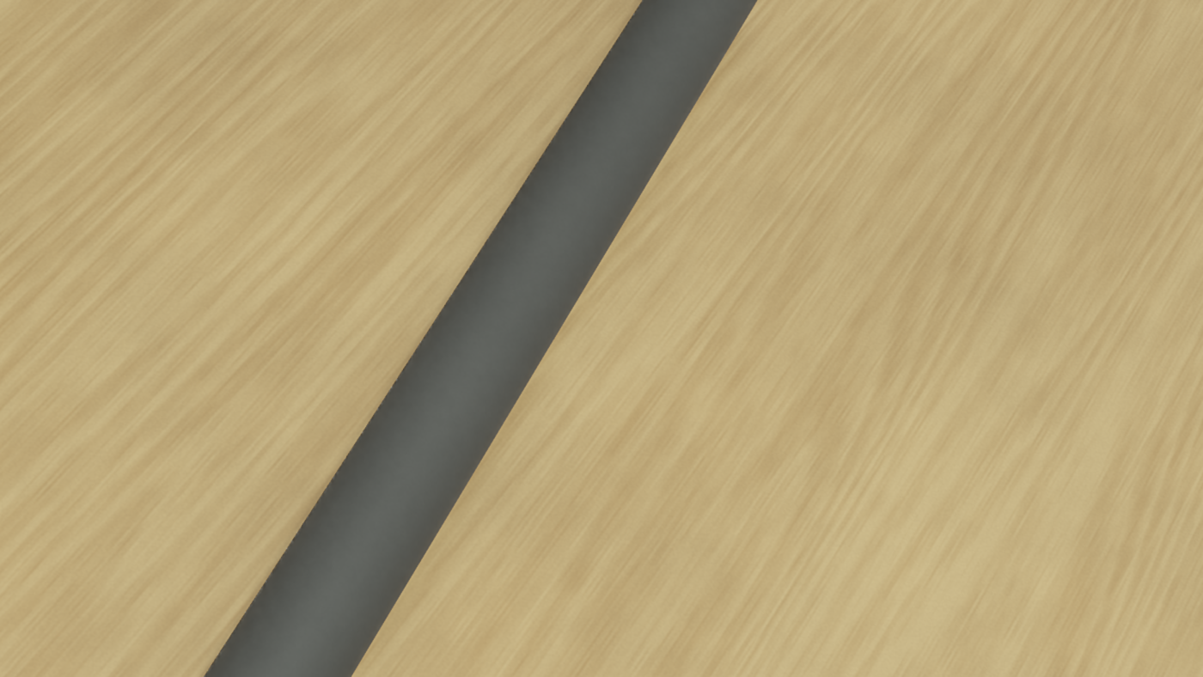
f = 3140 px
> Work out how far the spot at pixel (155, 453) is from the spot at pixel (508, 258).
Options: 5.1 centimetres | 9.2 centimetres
9.2 centimetres
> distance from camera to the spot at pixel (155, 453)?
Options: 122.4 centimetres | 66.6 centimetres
66.6 centimetres
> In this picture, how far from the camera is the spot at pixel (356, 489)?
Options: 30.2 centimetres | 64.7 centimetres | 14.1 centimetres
64.7 centimetres
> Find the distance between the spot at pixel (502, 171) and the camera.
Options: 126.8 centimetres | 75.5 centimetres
75.5 centimetres
